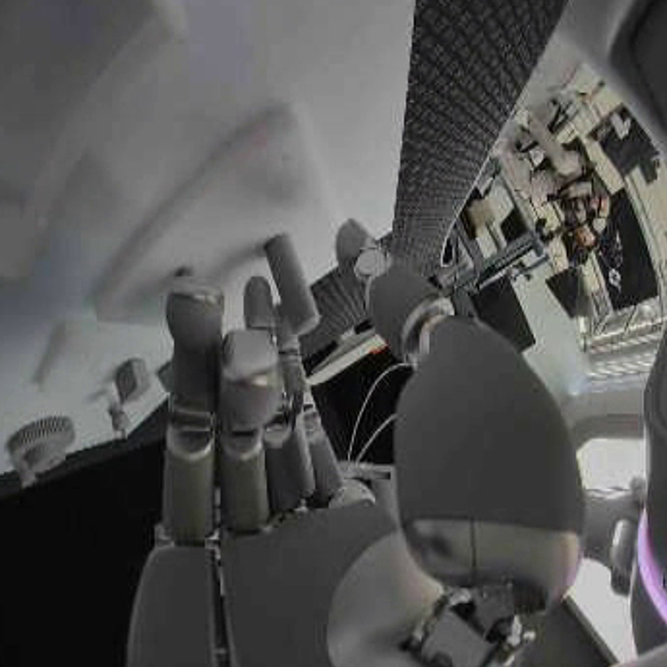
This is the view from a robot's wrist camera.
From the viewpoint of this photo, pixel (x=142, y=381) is 5.5 inches away.
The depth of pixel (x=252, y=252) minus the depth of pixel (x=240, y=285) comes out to -0.9 inches.
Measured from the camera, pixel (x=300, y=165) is 4.1 inches away.
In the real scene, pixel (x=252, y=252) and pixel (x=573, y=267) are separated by 115.4 inches, point to point.
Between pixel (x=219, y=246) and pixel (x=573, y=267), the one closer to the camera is pixel (x=219, y=246).
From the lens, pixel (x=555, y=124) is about 53.9 inches away.
